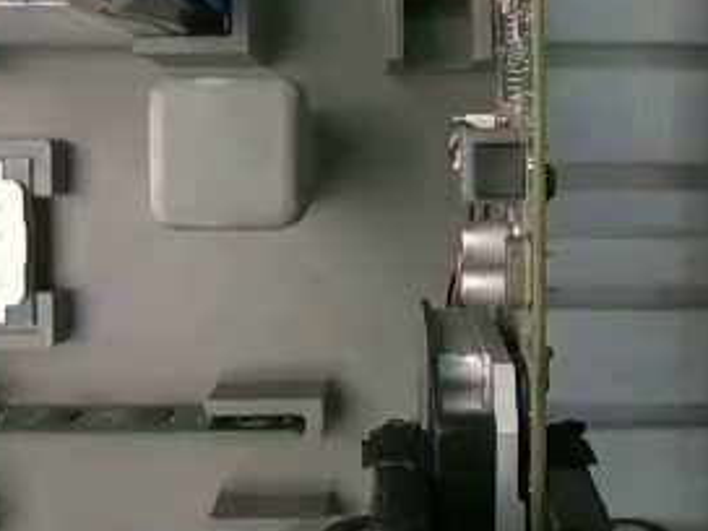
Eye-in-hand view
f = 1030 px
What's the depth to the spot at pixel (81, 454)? approximately 14 in
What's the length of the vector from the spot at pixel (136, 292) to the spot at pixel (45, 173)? approximately 2 in
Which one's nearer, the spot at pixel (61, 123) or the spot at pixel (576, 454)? the spot at pixel (576, 454)
